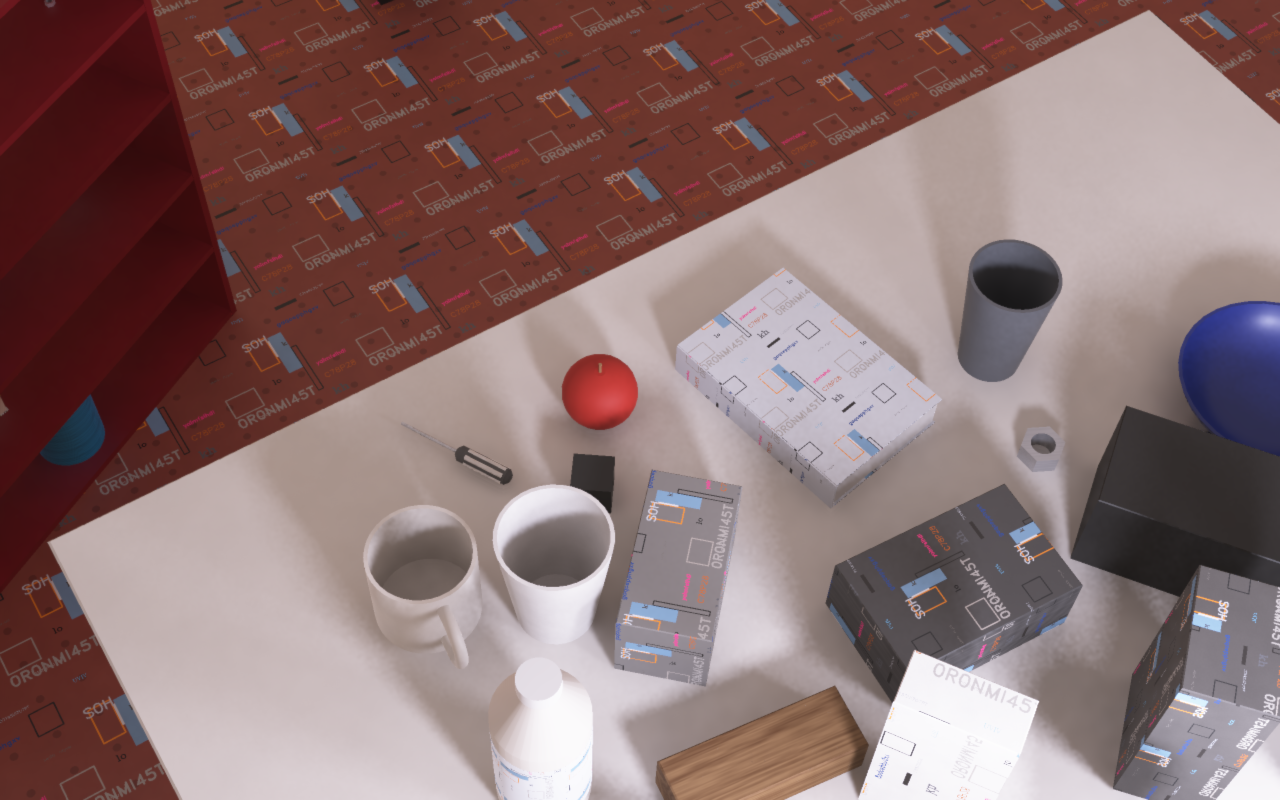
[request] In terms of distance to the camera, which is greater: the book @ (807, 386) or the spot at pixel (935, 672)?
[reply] The book @ (807, 386) is farther.
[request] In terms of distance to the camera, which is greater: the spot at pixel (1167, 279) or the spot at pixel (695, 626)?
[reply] The spot at pixel (1167, 279) is farther.
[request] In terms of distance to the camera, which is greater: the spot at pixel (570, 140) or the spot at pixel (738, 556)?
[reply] The spot at pixel (570, 140) is farther.
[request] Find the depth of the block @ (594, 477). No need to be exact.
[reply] The block @ (594, 477) sits about 4 ft away.
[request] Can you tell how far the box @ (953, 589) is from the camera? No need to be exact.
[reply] 4 ft from the camera.
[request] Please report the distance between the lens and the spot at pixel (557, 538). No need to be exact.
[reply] Roughly 4 ft from the viewpoint.
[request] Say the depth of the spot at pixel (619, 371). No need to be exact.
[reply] Roughly 4 ft.
